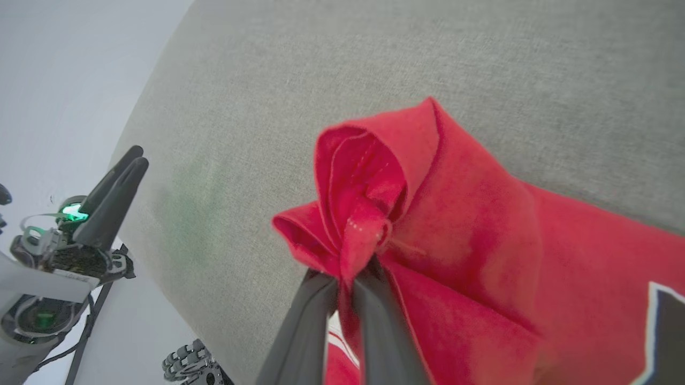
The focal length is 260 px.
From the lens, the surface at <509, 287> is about 128 millimeters away.
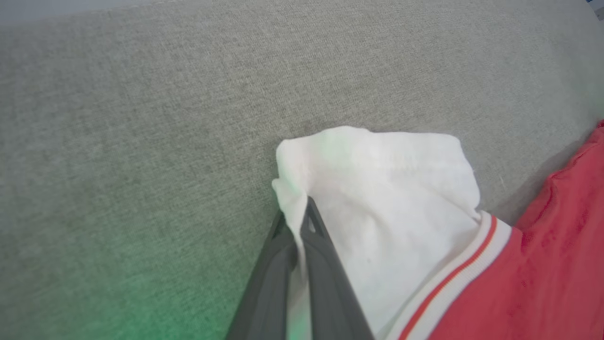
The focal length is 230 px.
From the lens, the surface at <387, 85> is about 124 millimeters away.
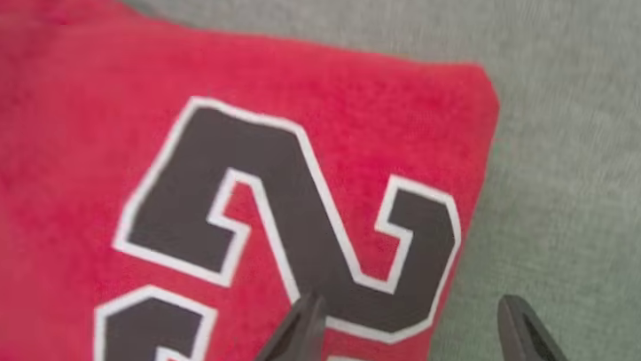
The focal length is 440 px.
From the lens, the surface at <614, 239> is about 121 millimeters away.
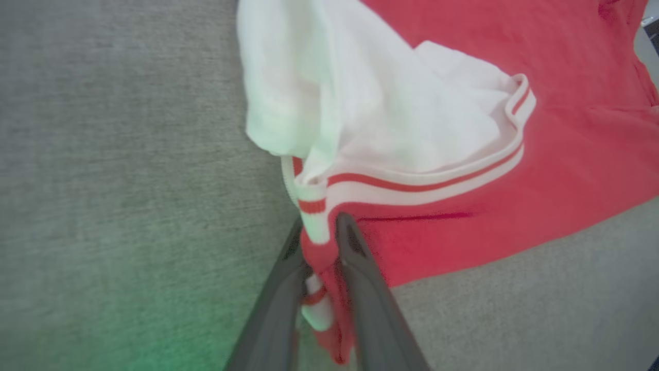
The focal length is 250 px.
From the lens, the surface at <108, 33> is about 86 millimeters away.
